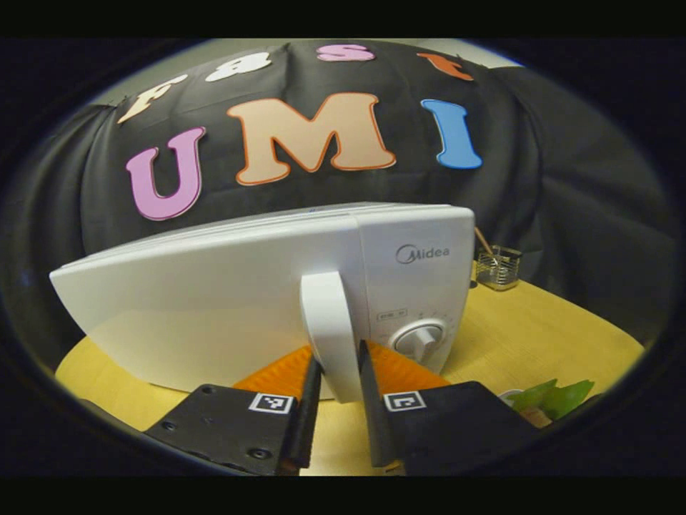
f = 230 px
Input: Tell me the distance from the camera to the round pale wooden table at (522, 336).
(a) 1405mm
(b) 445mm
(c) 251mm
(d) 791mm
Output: (c)
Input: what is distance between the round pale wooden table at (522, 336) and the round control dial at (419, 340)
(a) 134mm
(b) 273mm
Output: (b)
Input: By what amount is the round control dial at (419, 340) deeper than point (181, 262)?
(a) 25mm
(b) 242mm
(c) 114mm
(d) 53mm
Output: (a)
